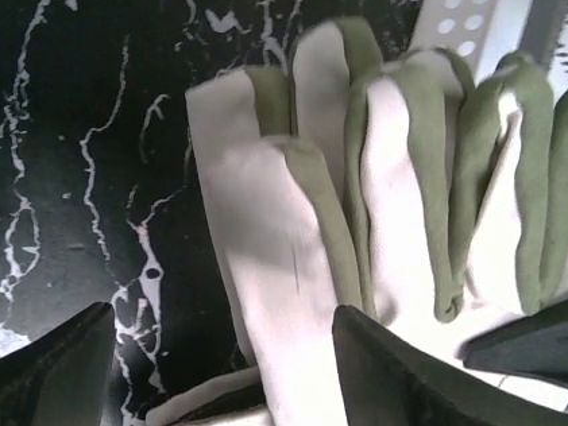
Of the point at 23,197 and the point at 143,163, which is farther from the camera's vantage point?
the point at 143,163

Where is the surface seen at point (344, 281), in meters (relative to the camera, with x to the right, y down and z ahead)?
(0.018, 0.020, 0.158)

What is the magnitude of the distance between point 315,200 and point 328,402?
2.87 inches

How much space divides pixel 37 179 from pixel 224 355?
0.410ft

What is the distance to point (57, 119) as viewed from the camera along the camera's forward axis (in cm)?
17.4

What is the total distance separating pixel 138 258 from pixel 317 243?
0.087 metres

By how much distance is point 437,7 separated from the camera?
1.042 feet

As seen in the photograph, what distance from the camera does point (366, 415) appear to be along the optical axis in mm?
115

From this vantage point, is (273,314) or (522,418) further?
(273,314)

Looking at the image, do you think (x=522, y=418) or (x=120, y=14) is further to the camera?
(x=120, y=14)

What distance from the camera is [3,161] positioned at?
162 millimetres

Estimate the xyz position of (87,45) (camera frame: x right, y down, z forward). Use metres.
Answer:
(-0.067, -0.058, 0.178)

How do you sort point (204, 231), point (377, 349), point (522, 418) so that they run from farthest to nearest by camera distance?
point (204, 231), point (377, 349), point (522, 418)

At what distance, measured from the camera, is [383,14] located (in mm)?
304

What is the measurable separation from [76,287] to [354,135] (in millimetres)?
113

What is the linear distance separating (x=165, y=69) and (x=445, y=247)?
121mm

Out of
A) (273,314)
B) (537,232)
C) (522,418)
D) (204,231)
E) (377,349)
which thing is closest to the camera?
(522,418)

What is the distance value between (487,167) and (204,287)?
4.99 inches

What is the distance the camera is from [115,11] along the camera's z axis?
0.185 metres

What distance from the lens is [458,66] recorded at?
174mm

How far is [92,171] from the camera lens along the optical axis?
7.32 inches

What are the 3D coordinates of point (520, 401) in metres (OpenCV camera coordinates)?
(0.036, 0.029, 0.083)

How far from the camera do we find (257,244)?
152 mm
